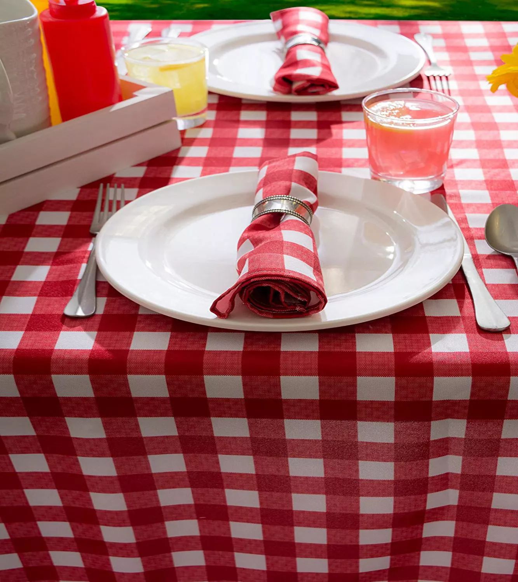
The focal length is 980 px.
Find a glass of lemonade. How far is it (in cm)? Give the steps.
Position in the image: (409, 136)
Edge pixels: (406, 88), (415, 193)
Size in the image = √((415 - 406)² + (193 - 88)²) = 105 px
Real size ≈ 8.8 cm
Depth = focal length × real size / size in the image = 980 × 8.8 / 105 = 82.1 cm
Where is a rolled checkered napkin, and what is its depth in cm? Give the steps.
Position in the image: (279, 249)
Edge pixels: (267, 316), (296, 153)
Size in the image = √((296 - 267)² + (316 - 153)²) = 166 px
Real size ≈ 11.4 cm
Depth = focal length × real size / size in the image = 980 × 11.4 / 166 = 67.3 cm
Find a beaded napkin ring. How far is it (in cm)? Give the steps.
Position in the image: (283, 208)
Edge pixels: (254, 206), (312, 211)
Size in the image = √((312 - 254)² + (211 - 206)²) = 58 px
Real size ≈ 4.4 cm
Depth = focal length × real size / size in the image = 980 × 4.4 / 58 = 74.3 cm
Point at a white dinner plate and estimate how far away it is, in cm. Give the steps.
Position in the image: (346, 229)
Edge pixels: (98, 249), (463, 249)
Size in the image = 463 - 98 = 365 px
Real size ≈ 27.3 cm
Depth = focal length × real size / size in the image = 980 × 27.3 / 365 = 73.3 cm
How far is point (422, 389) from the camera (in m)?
0.654
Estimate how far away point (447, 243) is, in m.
0.720
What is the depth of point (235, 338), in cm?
67.1
